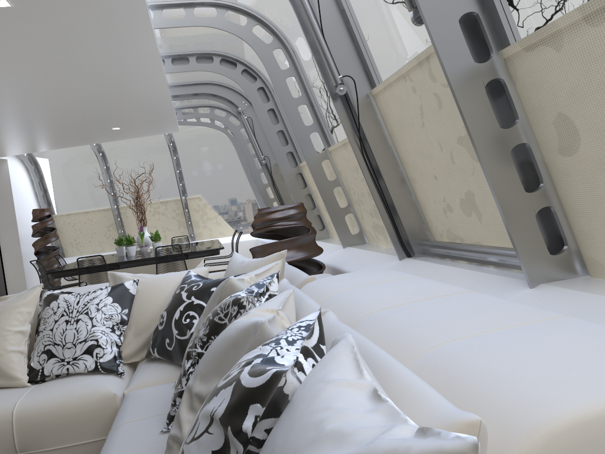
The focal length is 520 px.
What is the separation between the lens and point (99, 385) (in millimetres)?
2505

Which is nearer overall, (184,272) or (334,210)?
(184,272)

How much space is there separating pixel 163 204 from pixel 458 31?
33.3ft

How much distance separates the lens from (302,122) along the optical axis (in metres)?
5.19

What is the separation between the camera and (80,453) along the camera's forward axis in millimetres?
2386

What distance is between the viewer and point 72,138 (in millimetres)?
9168

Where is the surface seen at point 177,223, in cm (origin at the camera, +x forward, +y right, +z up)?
(1177, -281, 7)

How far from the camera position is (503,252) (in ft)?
8.87

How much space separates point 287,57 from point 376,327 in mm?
4148

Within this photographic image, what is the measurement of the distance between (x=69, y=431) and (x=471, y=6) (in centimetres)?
256

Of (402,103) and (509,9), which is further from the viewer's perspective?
(402,103)

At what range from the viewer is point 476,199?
9.51ft

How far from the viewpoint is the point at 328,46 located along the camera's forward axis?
141 inches

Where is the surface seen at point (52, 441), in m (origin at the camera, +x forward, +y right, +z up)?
(2.36, -1.13, -0.97)

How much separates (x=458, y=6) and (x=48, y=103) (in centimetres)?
590

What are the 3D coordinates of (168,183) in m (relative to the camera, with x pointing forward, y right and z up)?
(11.54, -2.96, 0.96)

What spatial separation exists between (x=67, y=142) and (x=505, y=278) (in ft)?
29.2

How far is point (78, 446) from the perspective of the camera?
2.38 m

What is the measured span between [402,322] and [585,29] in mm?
1165

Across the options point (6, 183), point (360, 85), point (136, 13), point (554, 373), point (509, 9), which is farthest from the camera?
point (6, 183)

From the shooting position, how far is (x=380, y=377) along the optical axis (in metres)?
1.05

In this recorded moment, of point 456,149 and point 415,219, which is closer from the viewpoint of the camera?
point 456,149

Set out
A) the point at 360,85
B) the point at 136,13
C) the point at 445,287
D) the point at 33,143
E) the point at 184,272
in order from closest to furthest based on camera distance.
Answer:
1. the point at 445,287
2. the point at 184,272
3. the point at 360,85
4. the point at 136,13
5. the point at 33,143
